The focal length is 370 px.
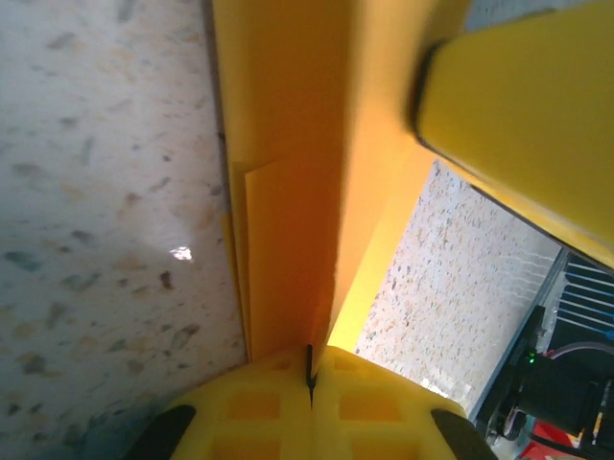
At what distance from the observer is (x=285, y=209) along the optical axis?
68 millimetres

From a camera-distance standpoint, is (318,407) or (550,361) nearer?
(318,407)

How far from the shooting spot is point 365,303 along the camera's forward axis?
0.378 ft

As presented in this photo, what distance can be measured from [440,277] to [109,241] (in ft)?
0.466

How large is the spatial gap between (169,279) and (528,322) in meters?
0.467

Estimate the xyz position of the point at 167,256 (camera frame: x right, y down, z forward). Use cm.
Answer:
(-2.3, 0.4, 6.0)

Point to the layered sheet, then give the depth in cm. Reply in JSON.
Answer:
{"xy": [292, 211], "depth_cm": 6.8}

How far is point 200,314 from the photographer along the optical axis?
0.224 ft

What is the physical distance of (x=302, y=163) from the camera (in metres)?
0.064

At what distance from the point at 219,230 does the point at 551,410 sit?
16.61 inches

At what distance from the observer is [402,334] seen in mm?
146

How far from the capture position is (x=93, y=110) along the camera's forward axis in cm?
4.7

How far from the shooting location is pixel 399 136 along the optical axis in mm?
65

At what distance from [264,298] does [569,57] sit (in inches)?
2.41

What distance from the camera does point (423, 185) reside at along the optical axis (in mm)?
125

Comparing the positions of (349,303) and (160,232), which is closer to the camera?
(160,232)

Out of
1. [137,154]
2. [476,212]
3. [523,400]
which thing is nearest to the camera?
[137,154]

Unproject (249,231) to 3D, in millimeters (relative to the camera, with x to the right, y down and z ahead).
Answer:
(-10, 0, 68)
